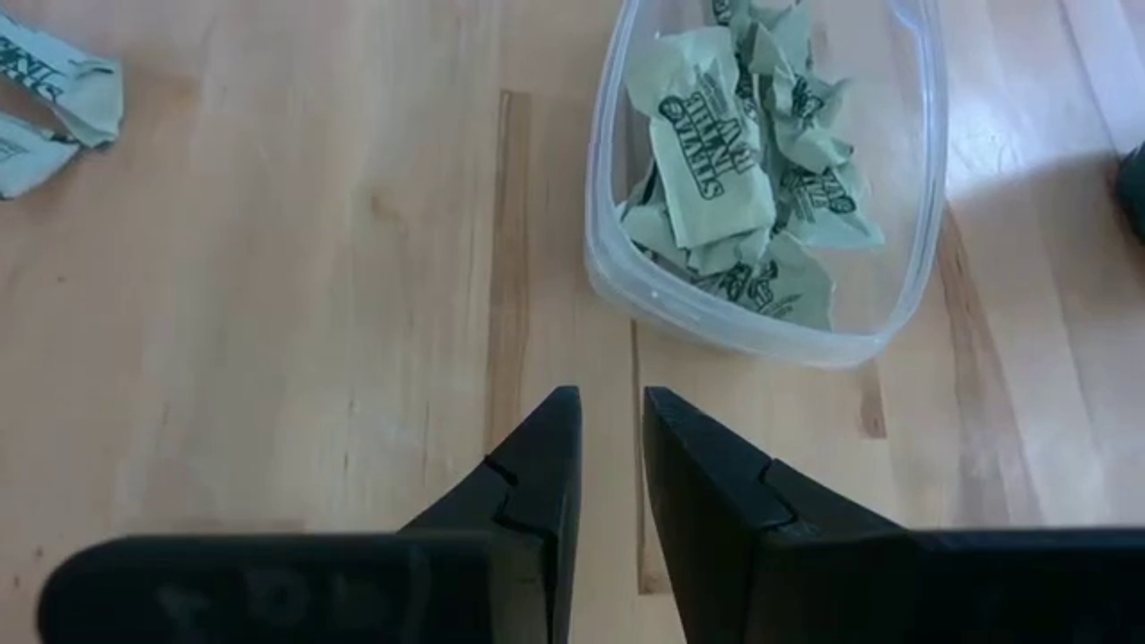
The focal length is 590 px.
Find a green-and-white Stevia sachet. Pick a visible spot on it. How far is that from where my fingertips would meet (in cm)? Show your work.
Where the fingertips would meet: at (626, 420), depth: about 10.9 cm
Green-and-white Stevia sachet: at (686, 70), depth: about 16.6 cm
Forward = object depth - fingertip depth = 16.6 - 10.9 = 5.7 cm
Right of the fingertips: about 2.3 cm
Down from the fingertips: about -9.0 cm
Total distance = sqrt(forward^2 + right^2 + down^2) = sqrt(5.7^2 + 2.3^2 + (-9.0)^2) = 10.9 cm
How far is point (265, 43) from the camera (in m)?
0.18
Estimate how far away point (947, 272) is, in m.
0.22
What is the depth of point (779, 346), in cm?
13.9
